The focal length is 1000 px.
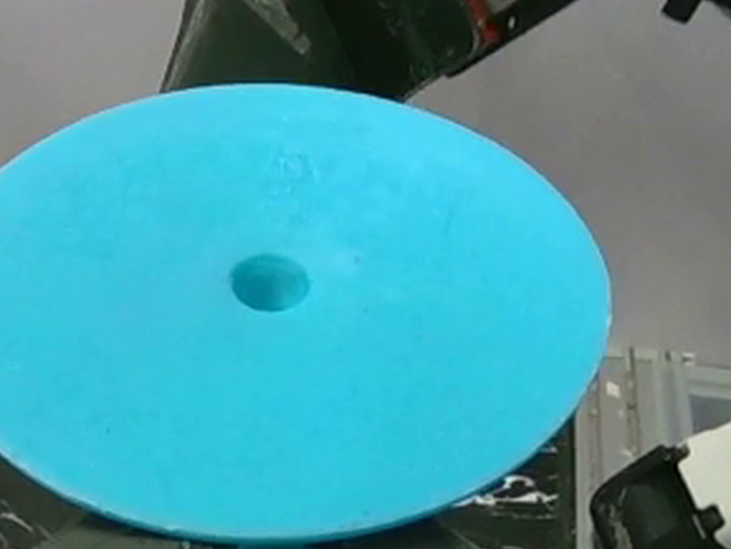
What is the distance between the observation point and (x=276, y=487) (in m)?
0.089

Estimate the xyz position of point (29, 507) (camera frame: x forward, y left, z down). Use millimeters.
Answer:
(96, 33, 23)

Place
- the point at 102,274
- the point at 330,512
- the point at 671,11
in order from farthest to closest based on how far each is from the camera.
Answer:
the point at 671,11 > the point at 102,274 > the point at 330,512

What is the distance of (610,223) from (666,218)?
0.131 ft

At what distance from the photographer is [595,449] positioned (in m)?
0.755

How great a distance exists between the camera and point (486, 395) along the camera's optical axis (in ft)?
0.327

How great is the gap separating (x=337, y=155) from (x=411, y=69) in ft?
0.493

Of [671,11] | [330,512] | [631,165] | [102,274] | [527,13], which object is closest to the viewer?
[330,512]

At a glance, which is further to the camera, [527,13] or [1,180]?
[527,13]

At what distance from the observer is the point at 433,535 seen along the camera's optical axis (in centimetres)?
9.9

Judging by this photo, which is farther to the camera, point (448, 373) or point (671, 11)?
point (671, 11)

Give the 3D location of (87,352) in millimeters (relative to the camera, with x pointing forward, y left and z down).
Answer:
(100, 29, 8)

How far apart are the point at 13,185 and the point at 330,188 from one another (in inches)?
1.51

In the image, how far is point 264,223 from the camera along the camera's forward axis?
0.117 meters

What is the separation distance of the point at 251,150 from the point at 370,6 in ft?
0.518

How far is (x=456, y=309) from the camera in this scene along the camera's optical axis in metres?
0.109

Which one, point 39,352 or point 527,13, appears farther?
point 527,13

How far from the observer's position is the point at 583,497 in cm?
71.7

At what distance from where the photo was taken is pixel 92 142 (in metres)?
0.124

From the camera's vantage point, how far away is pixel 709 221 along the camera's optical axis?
2.483 ft

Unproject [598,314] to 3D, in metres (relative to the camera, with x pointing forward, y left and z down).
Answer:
(0.109, -0.025, 0.004)
